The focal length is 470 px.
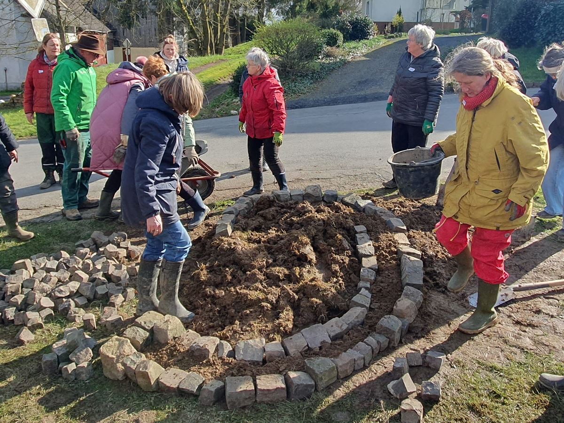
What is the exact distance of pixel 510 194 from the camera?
3070mm

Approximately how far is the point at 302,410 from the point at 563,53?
450cm

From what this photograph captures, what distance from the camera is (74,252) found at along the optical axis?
195 inches

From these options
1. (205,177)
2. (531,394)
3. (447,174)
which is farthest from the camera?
(447,174)

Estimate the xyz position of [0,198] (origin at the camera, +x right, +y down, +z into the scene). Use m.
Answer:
(-3.01, -0.14, 4.98)

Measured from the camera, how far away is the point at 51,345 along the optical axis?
11.5 ft

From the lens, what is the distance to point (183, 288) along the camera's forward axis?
4.07 meters

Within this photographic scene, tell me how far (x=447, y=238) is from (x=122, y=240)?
127 inches

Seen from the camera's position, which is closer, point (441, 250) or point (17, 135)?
point (441, 250)

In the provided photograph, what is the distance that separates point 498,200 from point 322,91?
13.2 meters

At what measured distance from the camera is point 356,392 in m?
2.94

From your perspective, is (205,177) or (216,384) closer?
(216,384)

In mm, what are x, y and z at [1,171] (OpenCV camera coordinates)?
(-2974, -421, 4934)

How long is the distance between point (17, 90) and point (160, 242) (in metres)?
21.1

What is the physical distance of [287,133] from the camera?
10.3 m

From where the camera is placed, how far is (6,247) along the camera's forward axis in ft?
16.5

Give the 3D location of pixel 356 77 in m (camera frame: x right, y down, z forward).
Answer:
(2.77, -4.95, 17.17)

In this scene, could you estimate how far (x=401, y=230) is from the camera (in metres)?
4.56

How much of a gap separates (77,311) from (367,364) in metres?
2.38

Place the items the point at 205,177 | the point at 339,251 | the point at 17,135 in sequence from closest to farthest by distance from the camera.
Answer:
the point at 339,251 < the point at 205,177 < the point at 17,135

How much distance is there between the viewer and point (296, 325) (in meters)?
3.58

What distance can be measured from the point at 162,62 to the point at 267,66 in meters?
1.35

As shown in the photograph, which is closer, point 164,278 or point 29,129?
point 164,278
